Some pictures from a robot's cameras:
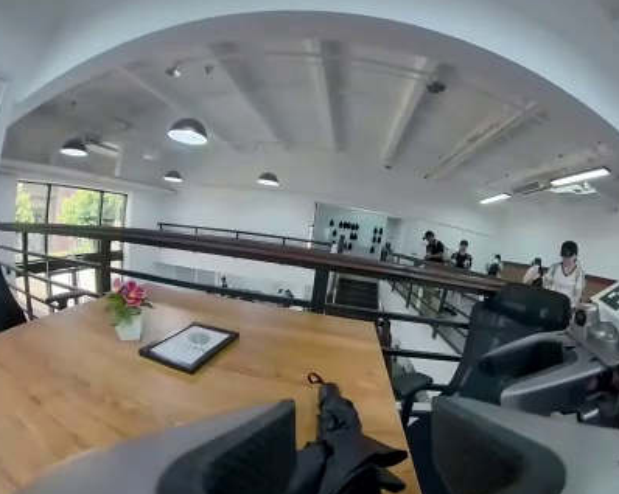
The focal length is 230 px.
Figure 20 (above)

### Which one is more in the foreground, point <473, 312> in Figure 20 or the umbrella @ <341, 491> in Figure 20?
The umbrella @ <341, 491> in Figure 20

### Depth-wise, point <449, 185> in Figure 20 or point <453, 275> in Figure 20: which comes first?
Point <453, 275> in Figure 20

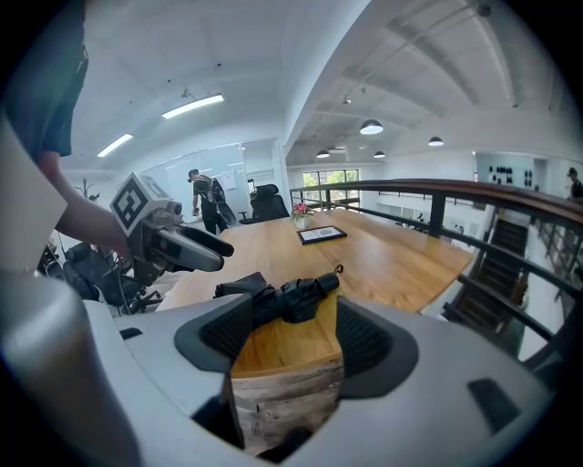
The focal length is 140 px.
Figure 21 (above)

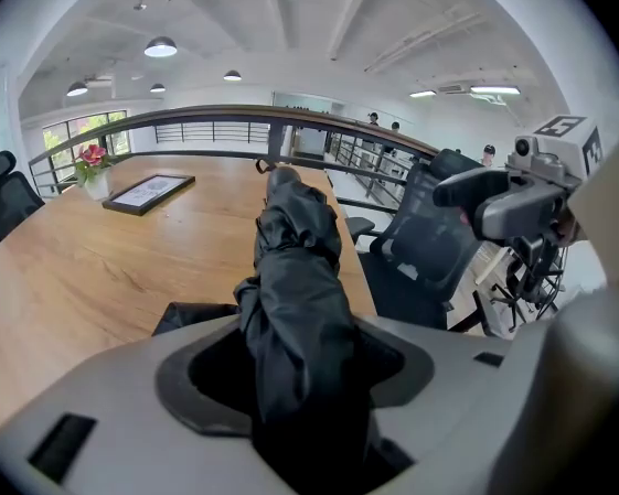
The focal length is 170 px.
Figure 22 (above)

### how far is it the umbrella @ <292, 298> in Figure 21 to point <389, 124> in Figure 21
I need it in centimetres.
642.9 centimetres

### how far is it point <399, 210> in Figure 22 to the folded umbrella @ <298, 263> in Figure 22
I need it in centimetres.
86.1 centimetres

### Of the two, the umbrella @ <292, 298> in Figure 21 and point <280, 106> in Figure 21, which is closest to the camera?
The umbrella @ <292, 298> in Figure 21

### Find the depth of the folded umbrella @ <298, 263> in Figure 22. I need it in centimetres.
10.5 centimetres

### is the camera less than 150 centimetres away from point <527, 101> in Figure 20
No

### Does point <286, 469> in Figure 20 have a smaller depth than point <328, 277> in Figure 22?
Yes

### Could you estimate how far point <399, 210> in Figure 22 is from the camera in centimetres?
80.0 centimetres

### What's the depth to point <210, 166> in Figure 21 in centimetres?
305.7 centimetres

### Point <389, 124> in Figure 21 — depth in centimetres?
368.6 centimetres

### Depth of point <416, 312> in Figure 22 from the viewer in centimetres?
60.2 centimetres

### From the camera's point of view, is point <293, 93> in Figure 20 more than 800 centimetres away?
No

